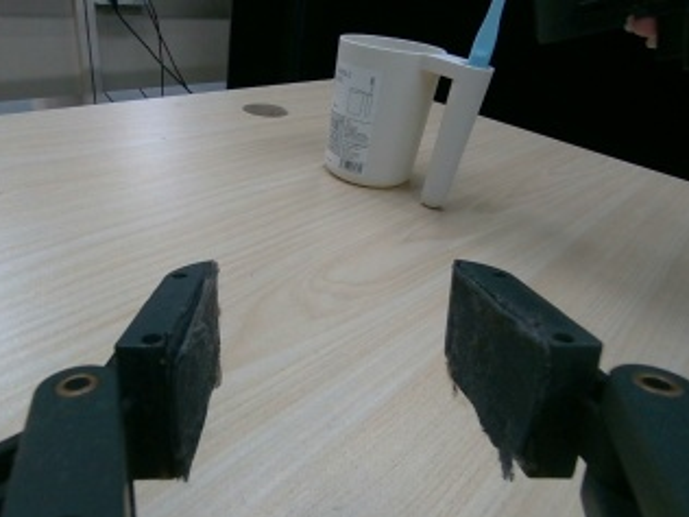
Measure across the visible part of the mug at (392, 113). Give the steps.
Real size ~ 9.5 cm
Opposite edges: (334, 95), (467, 137)
Size in the image = sqrt((467 - 334)**2 + (137 - 95)**2) = 139 px
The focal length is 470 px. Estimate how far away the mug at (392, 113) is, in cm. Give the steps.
Depth = focal length * real size / size in the image = 470 * 9.5 / 139 = 32.1 cm
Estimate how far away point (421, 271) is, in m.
0.265
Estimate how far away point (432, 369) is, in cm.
20.1
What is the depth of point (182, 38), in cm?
154.2
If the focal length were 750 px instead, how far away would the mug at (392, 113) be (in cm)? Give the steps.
Depth = focal length * real size / size in the image = 750 * 9.5 / 139 = 51.3 cm
